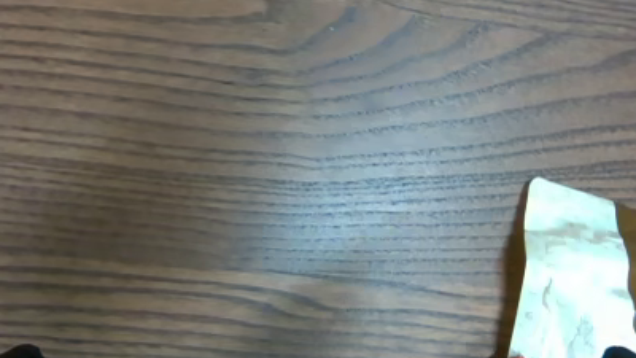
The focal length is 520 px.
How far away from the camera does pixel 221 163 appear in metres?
0.222

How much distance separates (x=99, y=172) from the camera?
21.6 centimetres

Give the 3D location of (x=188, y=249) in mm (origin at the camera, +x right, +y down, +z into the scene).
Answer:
(-55, 30, 218)

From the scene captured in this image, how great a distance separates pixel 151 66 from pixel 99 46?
2.3 cm

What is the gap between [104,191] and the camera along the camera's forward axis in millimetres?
216

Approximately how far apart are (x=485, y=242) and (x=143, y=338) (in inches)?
6.07

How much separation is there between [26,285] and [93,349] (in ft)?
0.124

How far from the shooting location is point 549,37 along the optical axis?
0.245 meters

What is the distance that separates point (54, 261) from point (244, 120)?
0.098 m

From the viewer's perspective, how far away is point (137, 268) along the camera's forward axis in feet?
0.705

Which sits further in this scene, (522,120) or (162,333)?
(522,120)

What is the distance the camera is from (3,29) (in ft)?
0.712

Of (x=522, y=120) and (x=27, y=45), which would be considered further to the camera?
(x=522, y=120)

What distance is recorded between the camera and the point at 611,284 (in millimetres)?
213

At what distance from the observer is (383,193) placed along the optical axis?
229 millimetres

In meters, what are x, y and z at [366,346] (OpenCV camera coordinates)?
(0.021, 0.073, 0.222)

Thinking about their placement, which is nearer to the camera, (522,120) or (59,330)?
(59,330)

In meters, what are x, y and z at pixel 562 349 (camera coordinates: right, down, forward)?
(0.101, 0.071, 0.212)

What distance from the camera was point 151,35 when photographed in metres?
0.224

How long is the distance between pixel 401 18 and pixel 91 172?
15.2 centimetres
